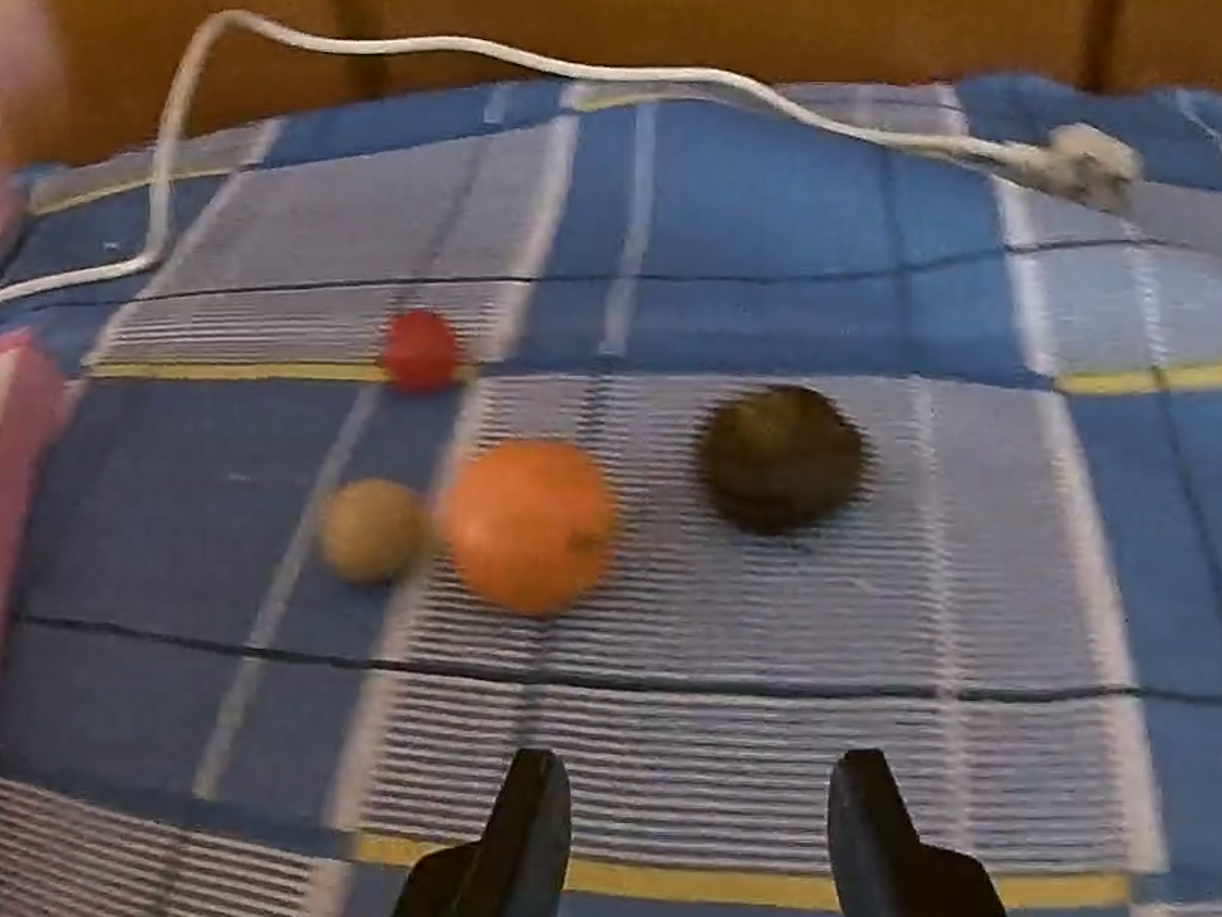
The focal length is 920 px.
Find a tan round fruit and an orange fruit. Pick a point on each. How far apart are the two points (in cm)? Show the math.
Tan round fruit: pixel (373, 528), depth ~ 21.8 cm
Orange fruit: pixel (531, 515), depth ~ 19.8 cm
Offset in the image plane ~ 4.4 cm
Depth offset = 21.8 - 19.8 = 2.0 cm
Total distance = sqrt(offset in the image plane**2 + depth offset**2) = sqrt(4.4**2 + 2.0**2) = 4.8 cm
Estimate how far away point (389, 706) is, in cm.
20.3
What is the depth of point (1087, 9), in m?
0.369
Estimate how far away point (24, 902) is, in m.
0.164
